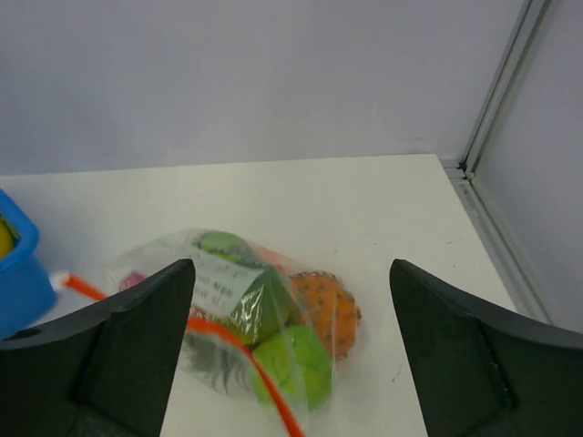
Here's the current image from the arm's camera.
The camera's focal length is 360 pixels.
> Tell me how far it is between the surface at (91,259) and the green apple located at (293,361). Give it in inches.
roughly 14.9 in
> Check whether the surface at (428,280) lies at a greater depth than the green apple located at (293,361). (Y/N)
N
> Which object lies further away from the lens, the surface at (91,259) or the surface at (514,332)?
the surface at (91,259)
> Depth of the surface at (242,16) from the viewer? Give it in inches.
roughly 19.0 in
> Now determine: the surface at (536,193) or the surface at (272,149), which is farther from the camera?
the surface at (272,149)
